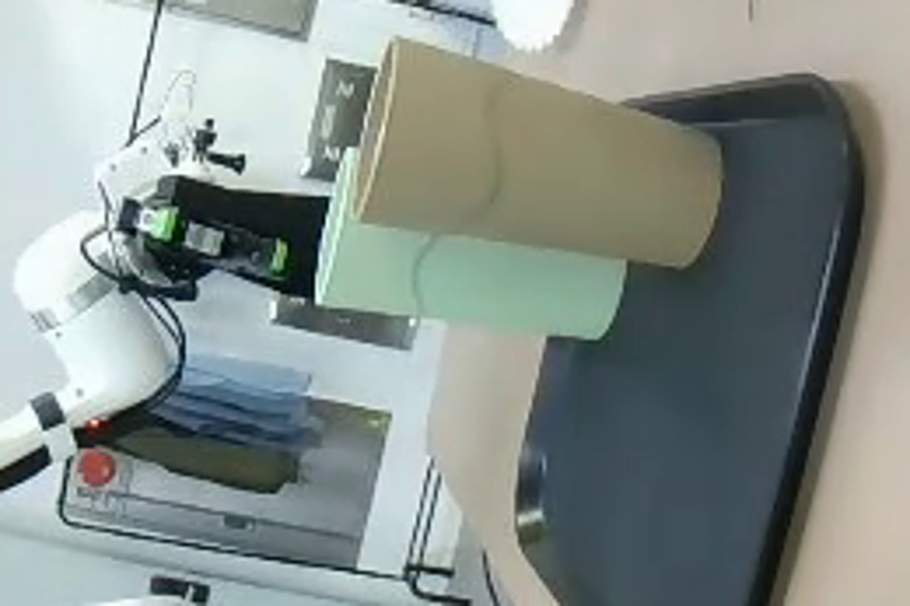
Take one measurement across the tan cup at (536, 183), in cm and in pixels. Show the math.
True size ~ 6.9 cm
Edge pixels: (522, 243), (560, 90)
Size in pixels = sqrt((560 - 522)**2 + (243 - 90)**2) = 158 px
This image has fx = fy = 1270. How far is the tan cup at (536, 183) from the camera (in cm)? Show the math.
Depth = focal length * true size / size in pixels = 1270 * 6.9 / 158 = 55.5 cm
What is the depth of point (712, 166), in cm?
55.8
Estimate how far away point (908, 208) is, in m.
0.399
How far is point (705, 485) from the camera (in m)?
0.509
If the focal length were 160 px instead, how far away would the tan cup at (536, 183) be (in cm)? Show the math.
Depth = focal length * true size / size in pixels = 160 * 6.9 / 158 = 7.0 cm
